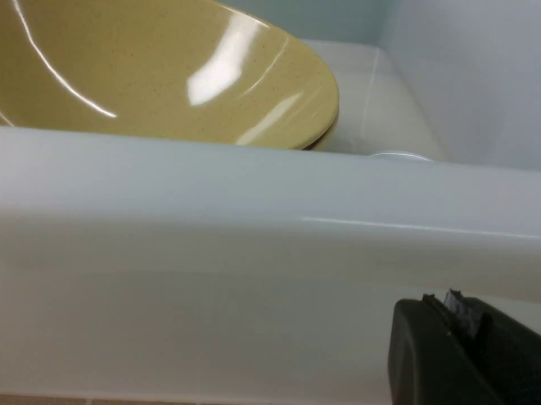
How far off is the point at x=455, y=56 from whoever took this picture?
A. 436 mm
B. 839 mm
A
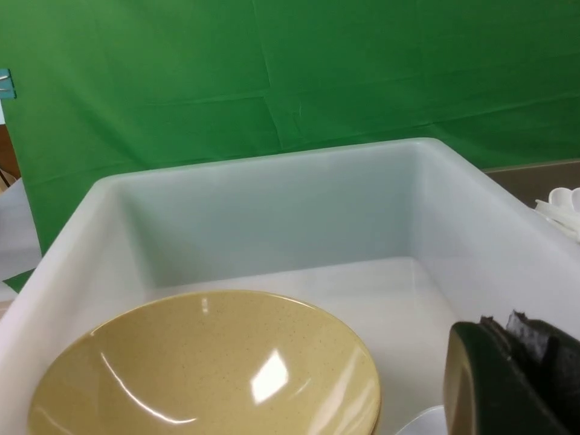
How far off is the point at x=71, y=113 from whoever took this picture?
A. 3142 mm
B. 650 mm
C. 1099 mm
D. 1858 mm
B
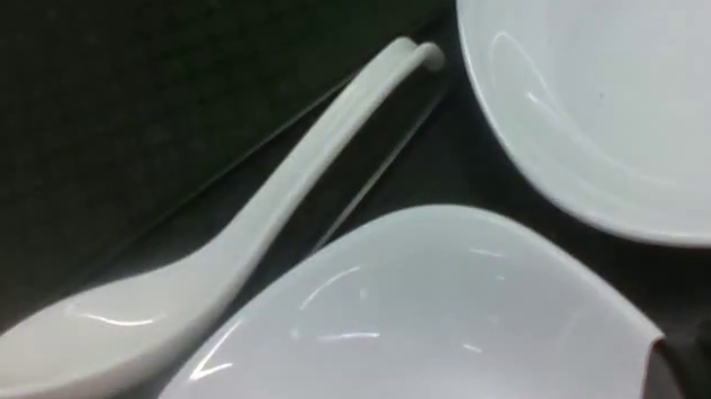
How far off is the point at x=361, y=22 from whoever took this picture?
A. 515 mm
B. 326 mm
B
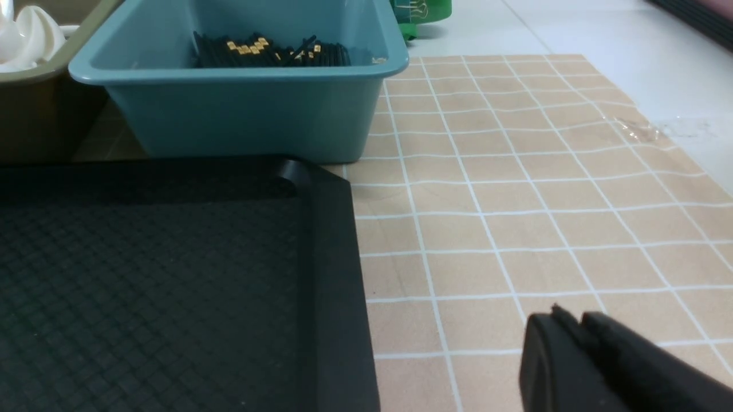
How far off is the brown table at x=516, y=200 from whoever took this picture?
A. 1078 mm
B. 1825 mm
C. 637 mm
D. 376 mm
D
